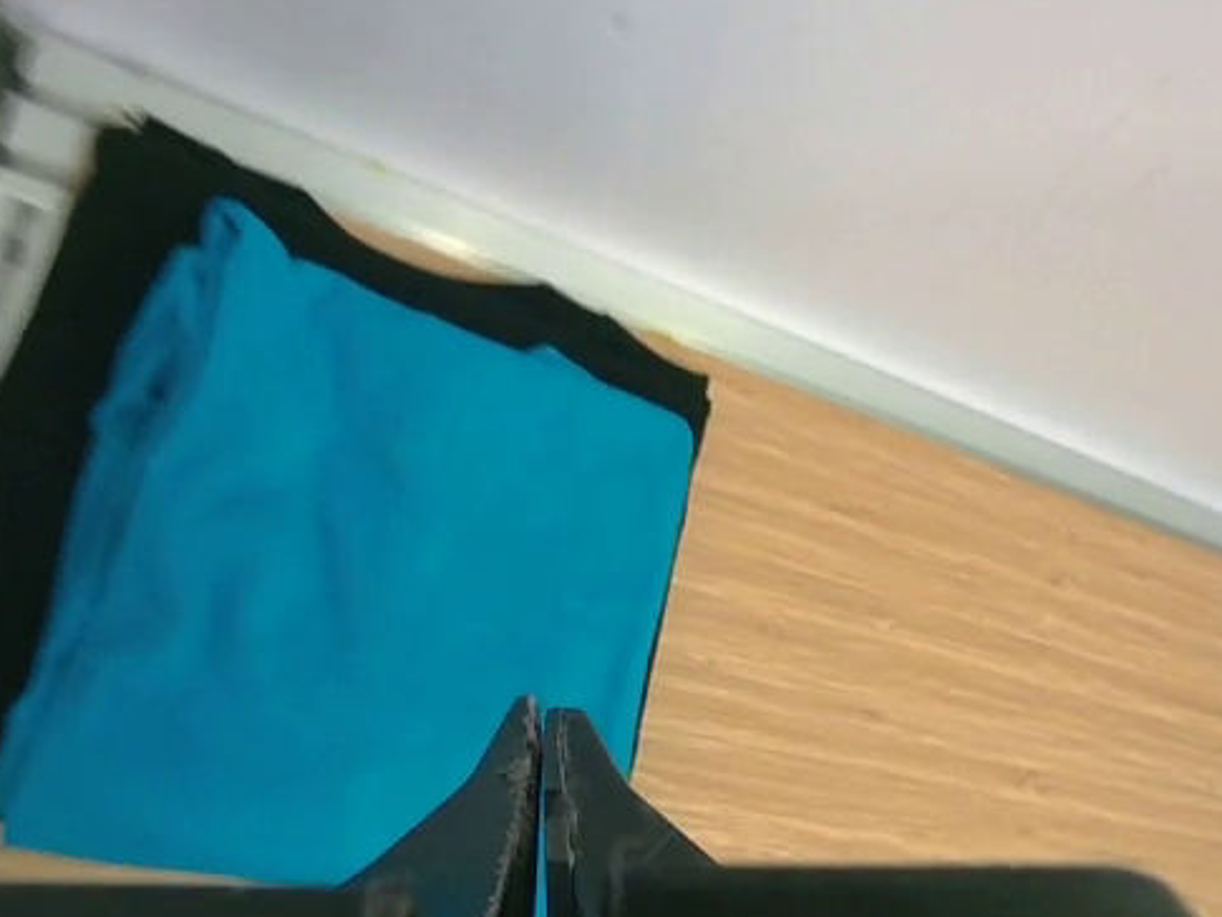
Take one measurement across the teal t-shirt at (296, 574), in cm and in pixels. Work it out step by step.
Physical size ≈ 21.1 cm
Edges: (76, 509), (646, 678)
Size in the image = √((646 − 76)² + (678 − 509)²) = 595 px
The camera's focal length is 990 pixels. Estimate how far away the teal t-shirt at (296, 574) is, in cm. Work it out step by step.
Distance from the camera = focal length × physical size / size in the image = 990 × 21.1 / 595 = 35.1 cm
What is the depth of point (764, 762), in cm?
43.9
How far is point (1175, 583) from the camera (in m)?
0.583
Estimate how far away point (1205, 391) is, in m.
0.494
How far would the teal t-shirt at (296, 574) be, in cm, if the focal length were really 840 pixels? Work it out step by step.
Distance from the camera = focal length × physical size / size in the image = 840 × 21.1 / 595 = 29.8 cm
